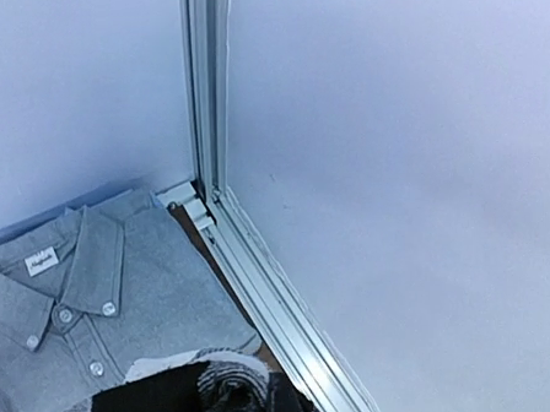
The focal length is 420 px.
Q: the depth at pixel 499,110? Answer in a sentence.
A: Pixel 499,110 lies at roughly 153 millimetres from the camera.
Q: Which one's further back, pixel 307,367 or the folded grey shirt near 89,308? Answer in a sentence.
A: As for pixel 307,367 and the folded grey shirt near 89,308, the farther away is pixel 307,367.
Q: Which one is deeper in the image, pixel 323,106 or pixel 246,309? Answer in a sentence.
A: Comparing pixel 323,106 and pixel 246,309, the more distant object is pixel 246,309.
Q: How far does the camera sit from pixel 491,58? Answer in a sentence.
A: The depth of pixel 491,58 is 144 millimetres.
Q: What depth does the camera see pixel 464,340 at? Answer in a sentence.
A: Relative to the camera, pixel 464,340 sits at a depth of 236 millimetres.
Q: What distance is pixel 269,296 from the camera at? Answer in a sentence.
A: Pixel 269,296 is at a depth of 453 millimetres.
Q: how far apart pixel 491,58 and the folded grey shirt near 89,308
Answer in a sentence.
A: The actual distance between pixel 491,58 and the folded grey shirt near 89,308 is close to 349 millimetres.
